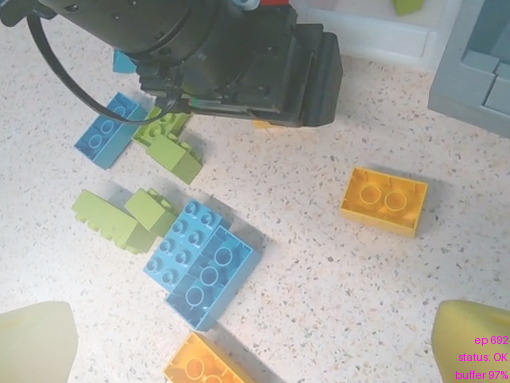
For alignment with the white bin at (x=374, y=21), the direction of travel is right.
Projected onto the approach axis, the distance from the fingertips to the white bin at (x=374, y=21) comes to 241 millimeters.
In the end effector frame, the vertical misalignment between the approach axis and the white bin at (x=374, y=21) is 32 millimeters up.
